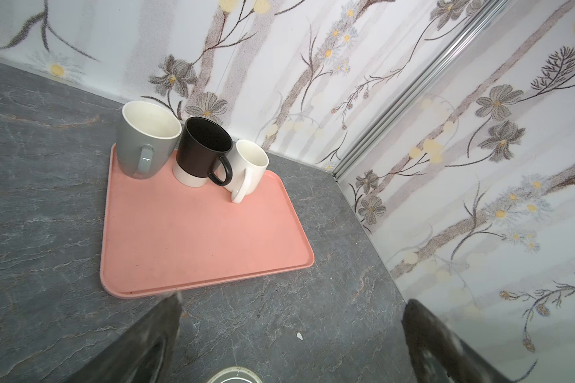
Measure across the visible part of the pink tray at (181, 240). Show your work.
True span: about 38.4 cm
Edges: (104, 220), (307, 239)
Apparent span = sqrt((307 - 104)^2 + (239 - 220)^2) = 204 px
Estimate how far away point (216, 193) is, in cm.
46.9
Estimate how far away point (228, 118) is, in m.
0.647
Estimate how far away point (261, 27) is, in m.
0.524
